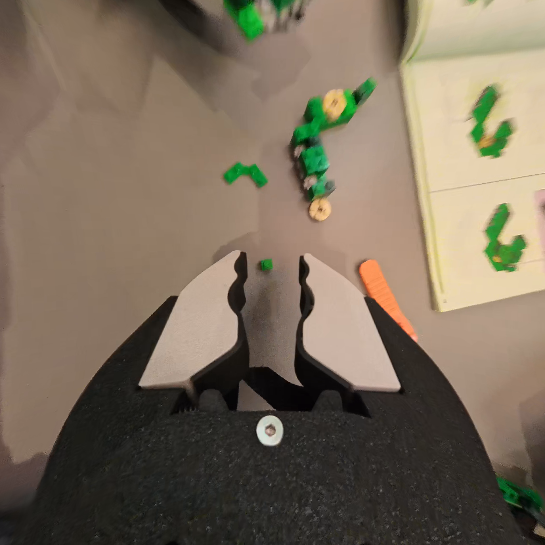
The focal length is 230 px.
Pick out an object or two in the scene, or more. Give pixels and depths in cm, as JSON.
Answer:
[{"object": "orange brick separator", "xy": [384, 294], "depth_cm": 17.9}, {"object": "bent green plate", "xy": [257, 175], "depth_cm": 16.9}, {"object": "small green brick", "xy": [266, 265], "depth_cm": 16.5}, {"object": "open instruction booklet", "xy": [473, 182], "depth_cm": 18.7}]

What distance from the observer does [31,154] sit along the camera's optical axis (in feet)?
0.52

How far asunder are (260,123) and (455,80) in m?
0.16

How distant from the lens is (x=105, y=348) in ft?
0.54

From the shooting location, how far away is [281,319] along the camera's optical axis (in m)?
0.18

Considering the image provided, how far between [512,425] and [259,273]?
25.3cm

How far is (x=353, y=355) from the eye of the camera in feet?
0.23

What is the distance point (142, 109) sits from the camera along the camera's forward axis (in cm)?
16.4

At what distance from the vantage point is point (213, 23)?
0.17 m

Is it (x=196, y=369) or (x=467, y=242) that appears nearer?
(x=196, y=369)

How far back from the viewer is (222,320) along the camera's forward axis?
0.267 ft

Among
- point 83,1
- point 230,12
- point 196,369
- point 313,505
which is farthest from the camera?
point 83,1

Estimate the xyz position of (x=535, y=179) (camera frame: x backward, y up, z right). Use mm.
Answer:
(-191, 78, 220)

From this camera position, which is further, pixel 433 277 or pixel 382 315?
pixel 433 277

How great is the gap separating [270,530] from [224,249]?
0.15 metres

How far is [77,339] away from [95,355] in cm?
1.7

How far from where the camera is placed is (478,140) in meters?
0.18

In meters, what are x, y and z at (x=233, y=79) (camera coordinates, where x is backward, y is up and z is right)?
(-0.169, 0.143, -0.029)
